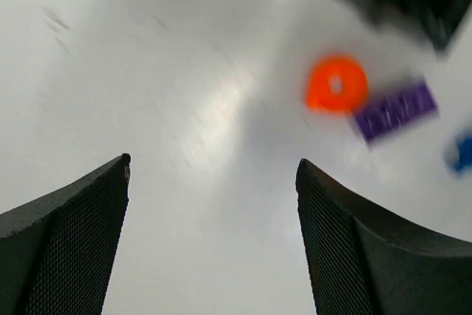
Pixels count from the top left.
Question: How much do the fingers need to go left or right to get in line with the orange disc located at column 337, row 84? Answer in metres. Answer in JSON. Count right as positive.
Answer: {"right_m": 0.096}

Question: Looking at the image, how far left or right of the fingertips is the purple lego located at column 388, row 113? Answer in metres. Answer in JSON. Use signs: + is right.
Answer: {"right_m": 0.135}

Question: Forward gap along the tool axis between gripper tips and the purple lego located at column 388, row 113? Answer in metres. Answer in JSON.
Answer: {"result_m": 0.118}

